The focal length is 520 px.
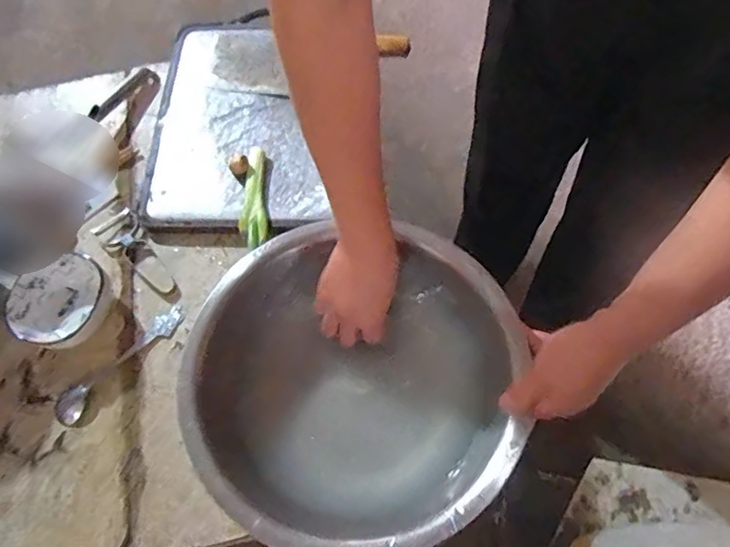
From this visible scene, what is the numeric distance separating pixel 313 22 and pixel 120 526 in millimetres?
507

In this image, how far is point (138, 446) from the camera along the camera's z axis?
1.817 feet

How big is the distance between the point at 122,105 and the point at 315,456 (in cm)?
56.6

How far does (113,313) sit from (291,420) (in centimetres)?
25.4

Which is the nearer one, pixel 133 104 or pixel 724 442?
pixel 133 104

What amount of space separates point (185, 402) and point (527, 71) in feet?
1.69

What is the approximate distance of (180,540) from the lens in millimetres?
508

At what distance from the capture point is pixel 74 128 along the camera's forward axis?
748 mm

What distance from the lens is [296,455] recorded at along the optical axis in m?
0.53

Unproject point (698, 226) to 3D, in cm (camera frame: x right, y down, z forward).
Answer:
(22.8, -3.2, 35.3)

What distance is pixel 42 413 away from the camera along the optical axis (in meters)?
0.57

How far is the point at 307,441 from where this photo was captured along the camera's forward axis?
0.54m

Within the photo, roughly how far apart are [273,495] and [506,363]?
263mm

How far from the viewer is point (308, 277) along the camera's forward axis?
1.878 feet

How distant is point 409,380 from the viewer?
0.55m

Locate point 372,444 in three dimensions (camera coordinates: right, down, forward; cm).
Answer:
(0.7, 17.5, 53.0)

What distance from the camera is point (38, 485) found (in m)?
0.54

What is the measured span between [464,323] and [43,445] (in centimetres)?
46.8

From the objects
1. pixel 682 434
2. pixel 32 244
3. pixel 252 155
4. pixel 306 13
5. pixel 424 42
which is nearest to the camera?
pixel 306 13

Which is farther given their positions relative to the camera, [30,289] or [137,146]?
[137,146]

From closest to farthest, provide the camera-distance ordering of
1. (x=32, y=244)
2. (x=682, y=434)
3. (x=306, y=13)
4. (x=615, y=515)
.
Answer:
(x=306, y=13) → (x=32, y=244) → (x=615, y=515) → (x=682, y=434)

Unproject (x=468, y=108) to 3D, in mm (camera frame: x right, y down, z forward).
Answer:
(274, -433, 1365)
